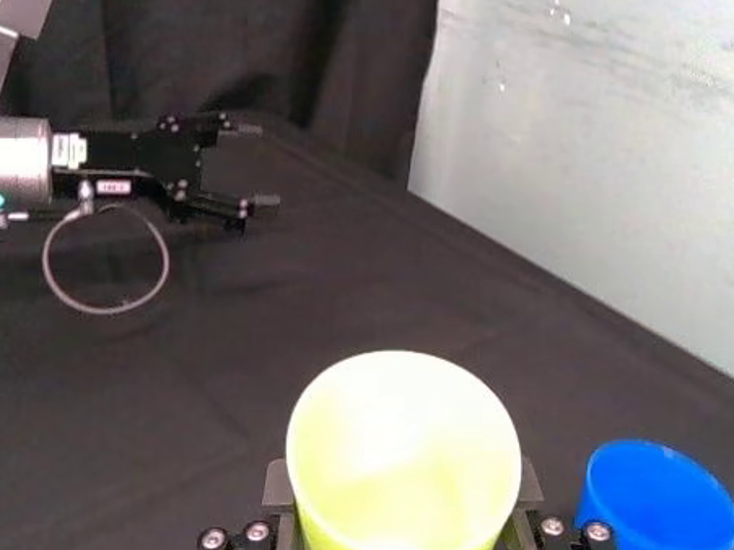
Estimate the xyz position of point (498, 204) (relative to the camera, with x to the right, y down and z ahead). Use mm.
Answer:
(203, -109, 993)

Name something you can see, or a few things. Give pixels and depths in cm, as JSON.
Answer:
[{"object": "blue cup", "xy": [653, 521], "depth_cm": 31.5}]

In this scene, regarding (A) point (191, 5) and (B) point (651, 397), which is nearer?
(B) point (651, 397)

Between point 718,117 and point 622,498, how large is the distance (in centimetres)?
54.8

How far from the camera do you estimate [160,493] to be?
349mm

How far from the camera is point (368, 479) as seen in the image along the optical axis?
0.185m

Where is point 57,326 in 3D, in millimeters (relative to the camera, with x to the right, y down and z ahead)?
(-225, 37, 462)

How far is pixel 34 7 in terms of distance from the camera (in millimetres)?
320

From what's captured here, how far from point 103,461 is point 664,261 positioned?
2.252 feet

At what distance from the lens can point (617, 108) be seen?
80.0 centimetres

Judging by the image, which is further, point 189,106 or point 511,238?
point 511,238

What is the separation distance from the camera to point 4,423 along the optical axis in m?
0.378

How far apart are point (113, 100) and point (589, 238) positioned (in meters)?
0.673

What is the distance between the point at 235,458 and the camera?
1.234 ft

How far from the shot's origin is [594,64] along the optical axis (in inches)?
31.95

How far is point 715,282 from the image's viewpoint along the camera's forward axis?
750 mm

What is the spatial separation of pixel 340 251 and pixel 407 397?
0.432 m

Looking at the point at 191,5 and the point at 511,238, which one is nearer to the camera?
the point at 191,5
